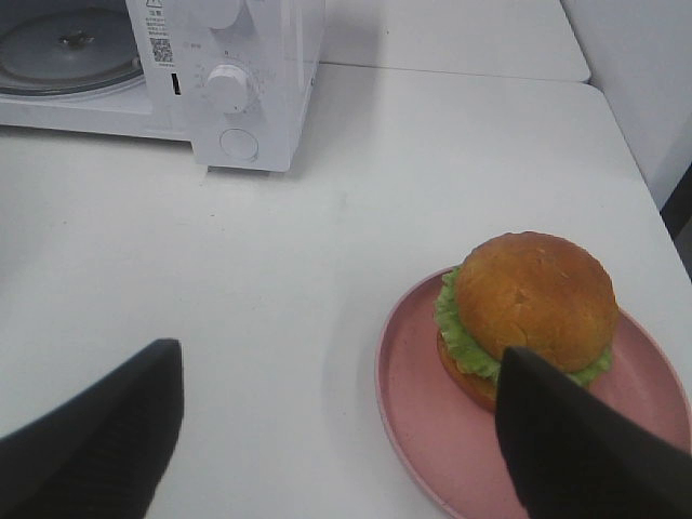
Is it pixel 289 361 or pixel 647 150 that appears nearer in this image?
pixel 289 361

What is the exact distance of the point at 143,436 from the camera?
0.314ft

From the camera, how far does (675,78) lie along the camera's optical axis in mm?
512

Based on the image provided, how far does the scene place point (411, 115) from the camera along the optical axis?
60.7cm

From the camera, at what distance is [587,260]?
32.8cm

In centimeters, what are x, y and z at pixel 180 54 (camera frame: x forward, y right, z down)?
(43.2, -13.3, -14.8)

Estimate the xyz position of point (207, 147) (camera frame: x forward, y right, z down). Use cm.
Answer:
(49.9, -12.9, -8.5)

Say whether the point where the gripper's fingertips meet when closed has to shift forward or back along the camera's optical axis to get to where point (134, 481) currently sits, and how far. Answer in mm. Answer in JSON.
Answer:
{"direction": "back", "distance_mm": 27}

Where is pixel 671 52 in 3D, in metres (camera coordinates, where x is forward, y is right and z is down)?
(0.518, 0.308, -0.178)

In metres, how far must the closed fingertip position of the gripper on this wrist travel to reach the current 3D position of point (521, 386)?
0.04

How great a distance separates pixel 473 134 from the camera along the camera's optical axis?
0.58 metres

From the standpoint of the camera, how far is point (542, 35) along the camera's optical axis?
73.6cm

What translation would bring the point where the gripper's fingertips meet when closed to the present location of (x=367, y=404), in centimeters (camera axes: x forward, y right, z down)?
(25.1, 1.3, 8.1)

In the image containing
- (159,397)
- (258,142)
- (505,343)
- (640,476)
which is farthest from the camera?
(258,142)

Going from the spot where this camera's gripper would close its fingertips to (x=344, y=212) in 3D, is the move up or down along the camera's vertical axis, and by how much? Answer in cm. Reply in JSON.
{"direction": "up", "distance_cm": 5.7}

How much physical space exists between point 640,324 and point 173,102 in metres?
0.41

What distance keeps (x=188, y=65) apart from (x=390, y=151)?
0.715ft

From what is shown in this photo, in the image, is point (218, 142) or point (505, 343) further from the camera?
point (218, 142)

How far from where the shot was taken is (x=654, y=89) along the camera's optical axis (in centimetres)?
54.5

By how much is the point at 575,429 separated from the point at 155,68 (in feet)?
1.44

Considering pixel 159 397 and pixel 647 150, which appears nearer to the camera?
pixel 159 397

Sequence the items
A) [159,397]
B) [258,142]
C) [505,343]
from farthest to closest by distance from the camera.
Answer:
1. [258,142]
2. [505,343]
3. [159,397]

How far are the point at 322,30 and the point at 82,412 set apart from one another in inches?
25.24

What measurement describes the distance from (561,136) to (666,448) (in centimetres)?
55.6

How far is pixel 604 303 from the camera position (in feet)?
1.02

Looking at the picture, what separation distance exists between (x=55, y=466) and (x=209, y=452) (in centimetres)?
30.3

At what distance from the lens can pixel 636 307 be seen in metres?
0.43
